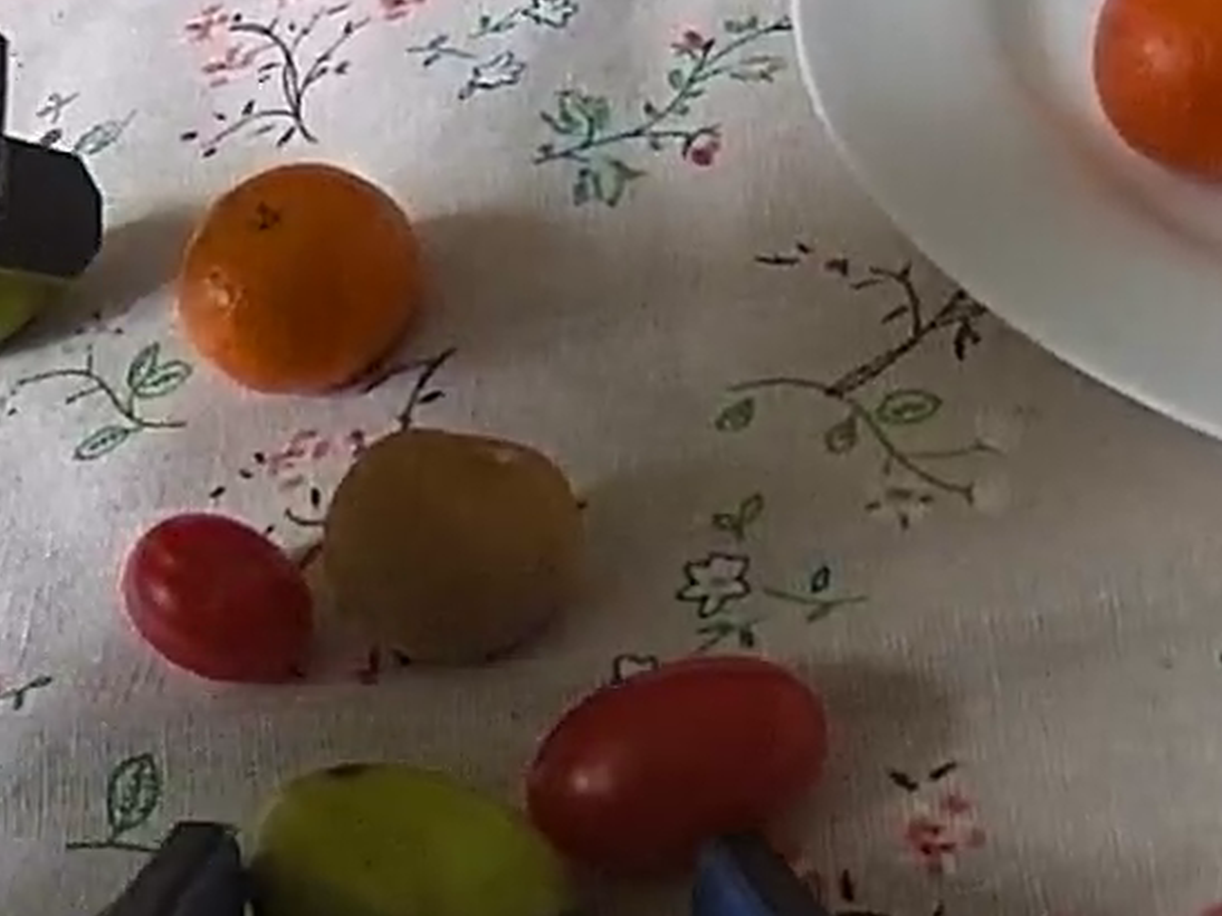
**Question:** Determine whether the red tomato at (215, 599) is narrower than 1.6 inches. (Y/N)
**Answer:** Y

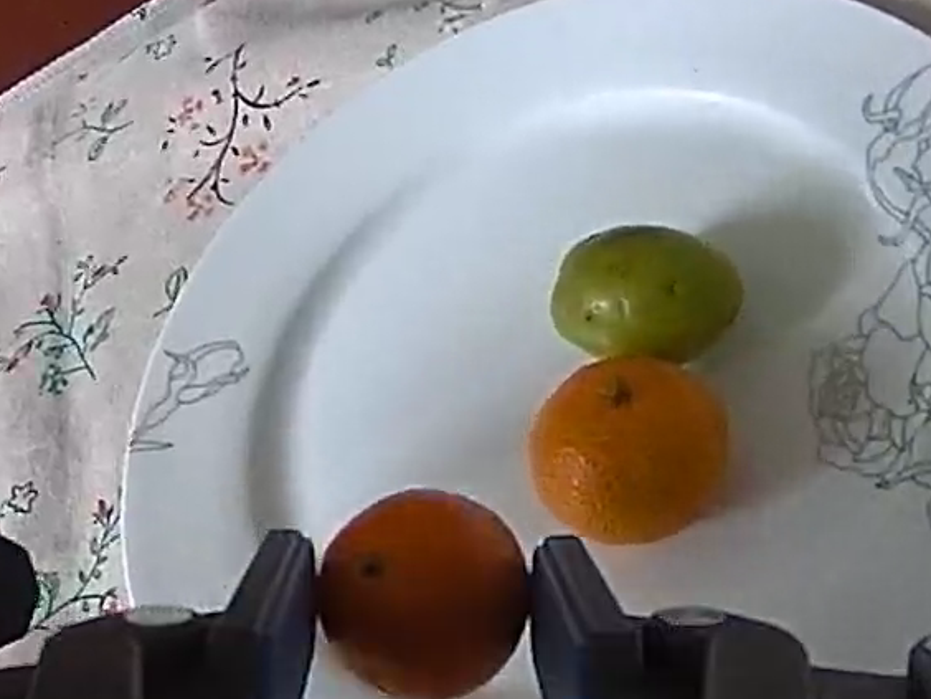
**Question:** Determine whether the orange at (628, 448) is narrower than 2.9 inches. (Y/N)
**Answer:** Y

